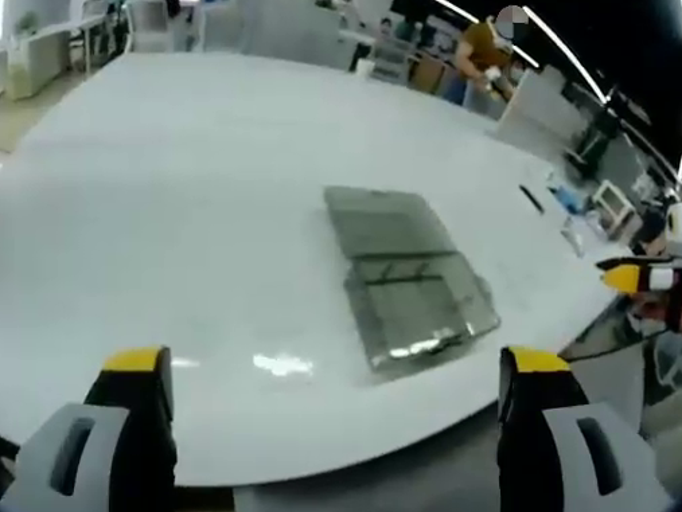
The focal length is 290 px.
Distance to point <513, 300> exceeds distance to point <332, 307> by how much?
Options: 2.7 inches | 3.8 inches

3.8 inches

Quick one: point <518, 256> or point <307, 456>, which is farther out from the camera?
Options: point <307, 456> | point <518, 256>

point <518, 256>

is the camera less than 20 inches away from point <439, 387>
Options: No | Yes

Yes

Okay, how far behind point <102, 311> does point <149, 66> sit?
Options: 9.0 inches | 15.7 inches

15.7 inches

Straight-line distance, point <307, 456> to point <149, 66>?
Options: 77.9 inches | 41.0 inches | 147.9 inches | 281.0 inches

41.0 inches

Next, the distance between point <518, 256> and point <332, 307>.
Options: 27.8 inches | 16.0 inches

16.0 inches

